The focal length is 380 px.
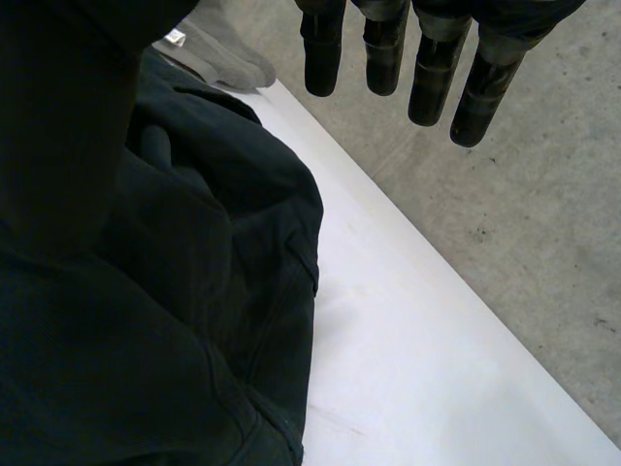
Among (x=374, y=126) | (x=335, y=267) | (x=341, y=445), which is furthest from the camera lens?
(x=374, y=126)

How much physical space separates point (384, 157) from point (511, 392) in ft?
1.428

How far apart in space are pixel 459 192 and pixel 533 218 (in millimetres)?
118

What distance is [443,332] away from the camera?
42.5cm

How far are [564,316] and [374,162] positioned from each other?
15.65 inches

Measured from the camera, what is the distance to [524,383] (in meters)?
0.477

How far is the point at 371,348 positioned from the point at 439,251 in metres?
0.404

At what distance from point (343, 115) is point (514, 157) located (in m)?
0.320

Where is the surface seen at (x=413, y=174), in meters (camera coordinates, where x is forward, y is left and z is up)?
(0.685, -0.191, 0.100)

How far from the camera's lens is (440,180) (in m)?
0.661

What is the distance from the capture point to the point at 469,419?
0.328 metres

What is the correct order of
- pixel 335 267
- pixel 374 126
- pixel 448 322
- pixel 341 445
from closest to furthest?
1. pixel 341 445
2. pixel 335 267
3. pixel 448 322
4. pixel 374 126

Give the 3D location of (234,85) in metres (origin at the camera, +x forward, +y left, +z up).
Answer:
(0.531, 0.101, 0.200)

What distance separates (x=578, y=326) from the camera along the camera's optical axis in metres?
0.564

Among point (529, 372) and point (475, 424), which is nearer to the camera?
point (475, 424)

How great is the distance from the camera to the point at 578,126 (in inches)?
21.71

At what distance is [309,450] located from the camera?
20.3 centimetres

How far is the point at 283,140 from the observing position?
0.537m

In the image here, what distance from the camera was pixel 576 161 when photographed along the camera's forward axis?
555 mm

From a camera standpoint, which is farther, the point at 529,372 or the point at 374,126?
the point at 374,126

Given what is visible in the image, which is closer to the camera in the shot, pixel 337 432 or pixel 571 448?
pixel 337 432

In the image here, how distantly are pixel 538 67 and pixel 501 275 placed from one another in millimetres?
325

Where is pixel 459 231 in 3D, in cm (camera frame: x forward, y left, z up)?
(64.9, -25.9, -0.3)
